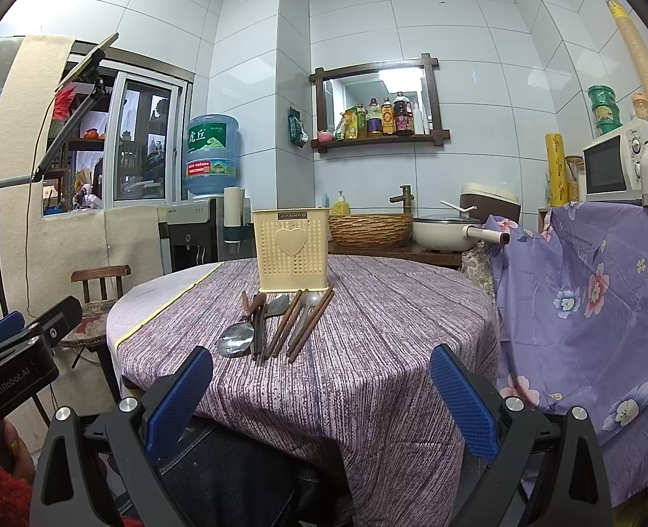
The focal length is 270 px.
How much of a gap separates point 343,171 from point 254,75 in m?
0.75

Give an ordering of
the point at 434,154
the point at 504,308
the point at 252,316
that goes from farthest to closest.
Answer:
the point at 434,154 → the point at 504,308 → the point at 252,316

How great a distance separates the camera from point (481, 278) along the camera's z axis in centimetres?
84.5

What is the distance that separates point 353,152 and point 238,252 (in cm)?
84.3

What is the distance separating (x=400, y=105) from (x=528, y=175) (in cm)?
77.3

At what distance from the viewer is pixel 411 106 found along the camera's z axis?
1182mm

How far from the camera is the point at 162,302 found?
44.1cm

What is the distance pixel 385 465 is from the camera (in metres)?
0.23

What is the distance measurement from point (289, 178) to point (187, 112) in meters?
0.73

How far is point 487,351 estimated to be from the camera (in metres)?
0.33

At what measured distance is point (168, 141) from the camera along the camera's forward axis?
1.15 m

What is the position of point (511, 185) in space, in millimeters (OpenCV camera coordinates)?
(973, -410, 1122)

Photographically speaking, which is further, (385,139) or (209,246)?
(385,139)

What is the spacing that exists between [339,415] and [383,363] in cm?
6.9

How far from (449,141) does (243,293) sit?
130.1 cm

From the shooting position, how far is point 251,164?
1243 mm

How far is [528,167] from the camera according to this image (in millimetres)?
1060

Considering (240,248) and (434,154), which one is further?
(434,154)

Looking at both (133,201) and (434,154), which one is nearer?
(133,201)

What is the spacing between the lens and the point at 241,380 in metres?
0.22

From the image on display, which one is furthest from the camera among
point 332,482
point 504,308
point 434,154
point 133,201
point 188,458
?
point 434,154

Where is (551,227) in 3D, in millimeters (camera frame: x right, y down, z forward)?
(992, -163, 868)

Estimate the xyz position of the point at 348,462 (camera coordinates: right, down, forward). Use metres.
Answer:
(0.024, 0.186, 0.203)
